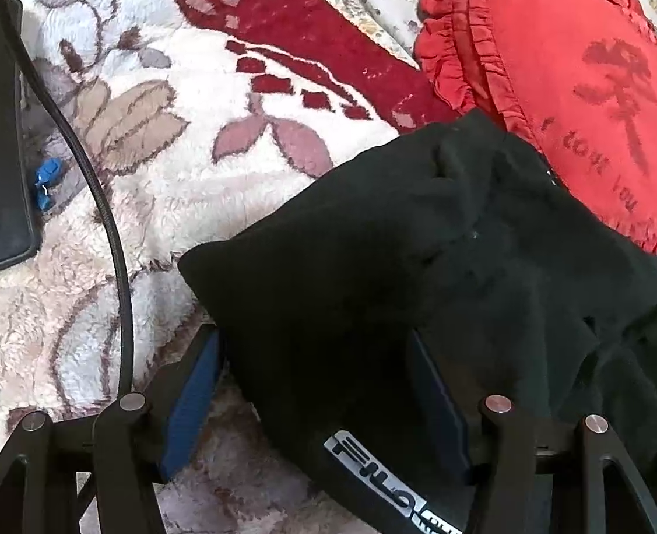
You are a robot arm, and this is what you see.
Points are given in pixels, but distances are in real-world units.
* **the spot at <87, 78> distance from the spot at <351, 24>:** 0.238 m
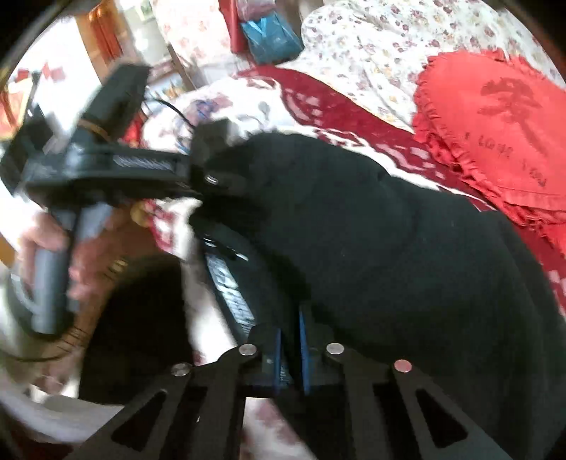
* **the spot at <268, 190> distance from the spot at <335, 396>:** 0.142 m
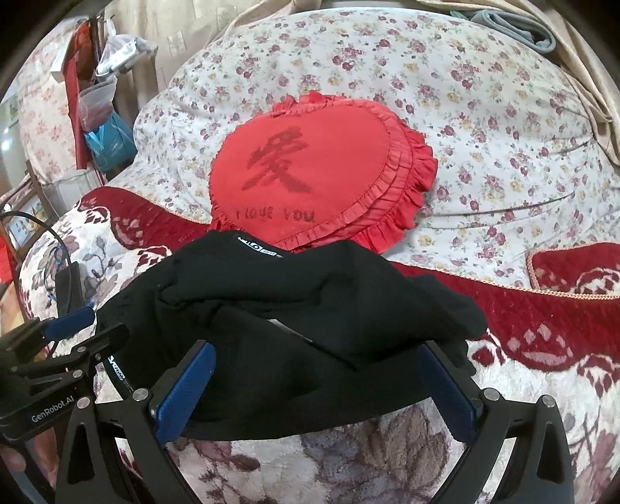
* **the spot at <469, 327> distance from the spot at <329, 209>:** 0.239 m
